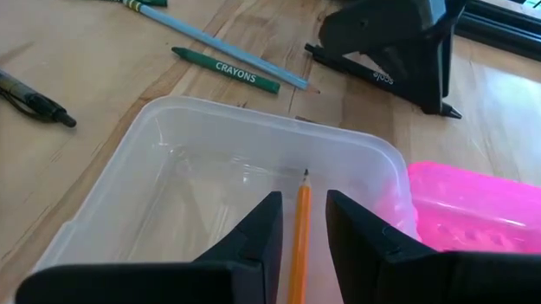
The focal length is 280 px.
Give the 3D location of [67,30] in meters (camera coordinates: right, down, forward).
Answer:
(-0.151, -0.090, 0.211)

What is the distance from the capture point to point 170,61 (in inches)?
8.35

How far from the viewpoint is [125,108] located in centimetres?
17.8

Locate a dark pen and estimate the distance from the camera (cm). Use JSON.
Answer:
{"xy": [33, 100], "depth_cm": 16.0}

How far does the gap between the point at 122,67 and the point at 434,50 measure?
0.214m

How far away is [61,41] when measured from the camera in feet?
0.668

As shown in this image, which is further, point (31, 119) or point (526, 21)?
point (526, 21)

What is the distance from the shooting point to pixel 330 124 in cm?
20.4

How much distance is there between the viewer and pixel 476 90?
0.266 meters

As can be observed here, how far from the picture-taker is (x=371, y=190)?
0.510 feet

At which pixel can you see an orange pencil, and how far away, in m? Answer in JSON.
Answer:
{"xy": [299, 231], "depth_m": 0.143}

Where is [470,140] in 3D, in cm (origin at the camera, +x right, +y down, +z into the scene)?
(15.9, -0.9, 22.0)

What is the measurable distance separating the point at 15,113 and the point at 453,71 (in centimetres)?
35.4

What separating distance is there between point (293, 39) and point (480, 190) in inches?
7.52

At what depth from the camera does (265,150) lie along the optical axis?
159 millimetres

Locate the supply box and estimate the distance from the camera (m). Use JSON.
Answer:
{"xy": [167, 127], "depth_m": 0.152}

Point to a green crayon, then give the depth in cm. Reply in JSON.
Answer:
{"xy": [225, 68], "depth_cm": 21.0}

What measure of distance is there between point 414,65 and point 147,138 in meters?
0.179

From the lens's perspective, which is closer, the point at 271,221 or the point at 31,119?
the point at 271,221

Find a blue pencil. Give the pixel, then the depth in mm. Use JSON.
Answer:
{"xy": [228, 49], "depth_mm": 229}

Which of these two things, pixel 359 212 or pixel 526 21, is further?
pixel 526 21

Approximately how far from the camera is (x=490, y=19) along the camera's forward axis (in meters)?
0.333
